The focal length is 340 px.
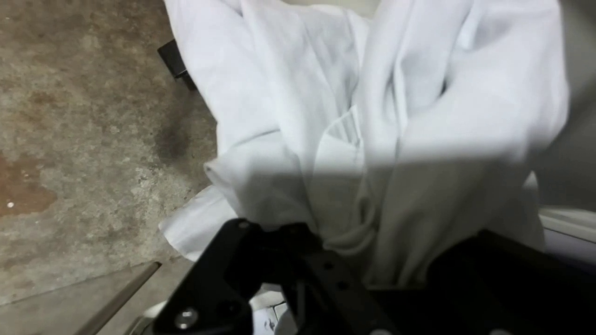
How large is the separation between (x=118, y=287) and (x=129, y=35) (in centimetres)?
60.0

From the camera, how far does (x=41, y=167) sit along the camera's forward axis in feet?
2.63

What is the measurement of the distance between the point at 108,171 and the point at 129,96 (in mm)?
192

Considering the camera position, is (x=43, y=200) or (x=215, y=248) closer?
(x=215, y=248)

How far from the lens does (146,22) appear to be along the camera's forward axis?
2.827 feet

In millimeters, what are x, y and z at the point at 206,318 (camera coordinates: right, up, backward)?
(-22, -35, -81)

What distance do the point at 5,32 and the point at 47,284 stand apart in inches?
23.51

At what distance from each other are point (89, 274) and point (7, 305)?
16.6cm

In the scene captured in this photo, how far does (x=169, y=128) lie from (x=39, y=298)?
465 millimetres

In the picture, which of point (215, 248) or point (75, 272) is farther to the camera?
point (75, 272)

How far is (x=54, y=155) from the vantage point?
808 mm

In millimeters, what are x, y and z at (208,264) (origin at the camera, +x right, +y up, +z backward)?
(-28, -28, -102)

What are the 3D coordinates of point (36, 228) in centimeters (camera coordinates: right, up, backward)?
(-61.2, -13.7, -79.1)

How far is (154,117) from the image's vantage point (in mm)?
856

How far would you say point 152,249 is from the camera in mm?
836

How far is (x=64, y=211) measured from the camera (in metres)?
0.81

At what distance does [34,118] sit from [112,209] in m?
0.28

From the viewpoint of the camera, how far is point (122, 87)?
0.84 m

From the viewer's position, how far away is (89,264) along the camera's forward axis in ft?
2.65

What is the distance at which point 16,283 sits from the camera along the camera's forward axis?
0.78 meters
